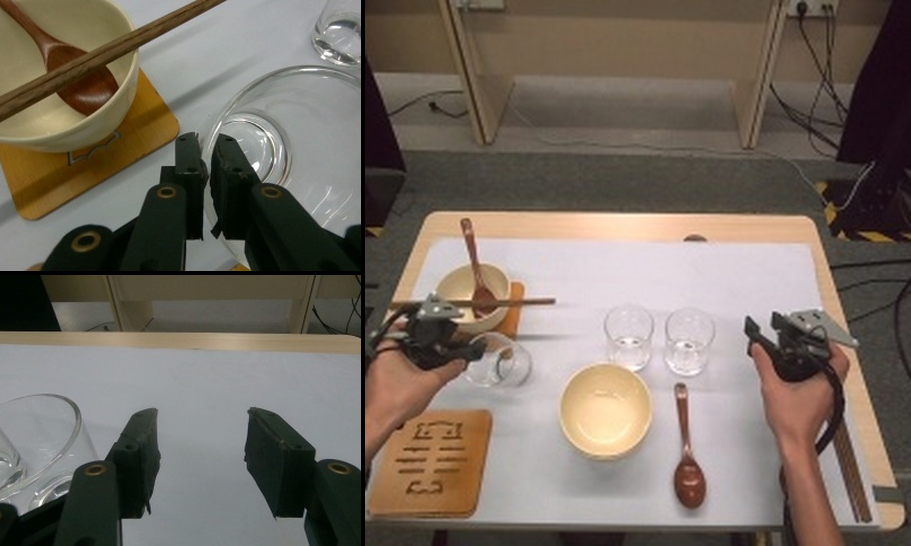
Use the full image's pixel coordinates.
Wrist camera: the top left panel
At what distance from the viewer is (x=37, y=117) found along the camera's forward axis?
201 mm

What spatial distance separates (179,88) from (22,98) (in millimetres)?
128

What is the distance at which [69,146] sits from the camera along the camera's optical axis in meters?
0.153

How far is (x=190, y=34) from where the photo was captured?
251 millimetres

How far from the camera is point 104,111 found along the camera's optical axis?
139 mm

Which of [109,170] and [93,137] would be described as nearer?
[93,137]

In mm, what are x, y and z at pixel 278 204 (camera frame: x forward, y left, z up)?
(65, -26, -18)

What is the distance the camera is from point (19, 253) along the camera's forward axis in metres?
0.172

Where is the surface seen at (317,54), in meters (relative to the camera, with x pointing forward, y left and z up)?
(0.237, -0.135, 0.079)

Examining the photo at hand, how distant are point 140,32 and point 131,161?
0.312 feet

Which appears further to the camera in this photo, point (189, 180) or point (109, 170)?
point (109, 170)

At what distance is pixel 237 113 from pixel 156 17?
155 mm

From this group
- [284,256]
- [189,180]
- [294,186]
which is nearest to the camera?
[284,256]

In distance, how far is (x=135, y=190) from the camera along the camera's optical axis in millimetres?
188

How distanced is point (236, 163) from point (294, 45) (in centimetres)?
20.9

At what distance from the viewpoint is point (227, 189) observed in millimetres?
78

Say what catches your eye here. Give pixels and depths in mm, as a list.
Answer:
- wooden coaster [97,164]: 193 mm

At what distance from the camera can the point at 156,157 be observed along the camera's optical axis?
19.8 cm
